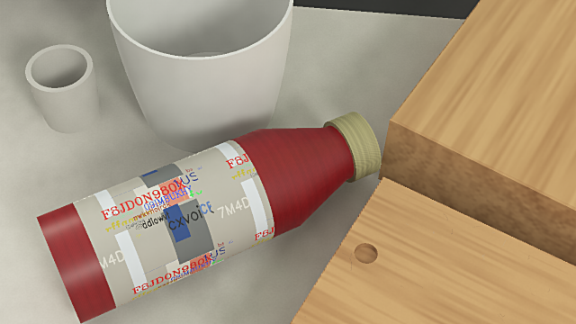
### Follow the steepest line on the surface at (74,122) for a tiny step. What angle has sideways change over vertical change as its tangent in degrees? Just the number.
5

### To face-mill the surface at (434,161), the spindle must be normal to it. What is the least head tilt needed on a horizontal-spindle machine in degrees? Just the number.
0

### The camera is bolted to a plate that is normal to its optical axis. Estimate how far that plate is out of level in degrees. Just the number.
37

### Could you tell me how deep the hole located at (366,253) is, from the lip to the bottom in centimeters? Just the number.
0.3

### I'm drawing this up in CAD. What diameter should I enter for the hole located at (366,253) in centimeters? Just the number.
1.0

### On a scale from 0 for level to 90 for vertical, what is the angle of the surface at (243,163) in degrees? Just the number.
4

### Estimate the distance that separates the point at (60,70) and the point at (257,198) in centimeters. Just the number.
13.8

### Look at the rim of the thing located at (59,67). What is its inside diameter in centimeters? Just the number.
2.6

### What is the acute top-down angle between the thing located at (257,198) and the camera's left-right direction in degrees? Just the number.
28

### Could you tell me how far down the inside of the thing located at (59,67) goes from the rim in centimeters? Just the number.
3.0

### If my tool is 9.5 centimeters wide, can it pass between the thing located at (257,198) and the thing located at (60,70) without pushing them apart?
nope

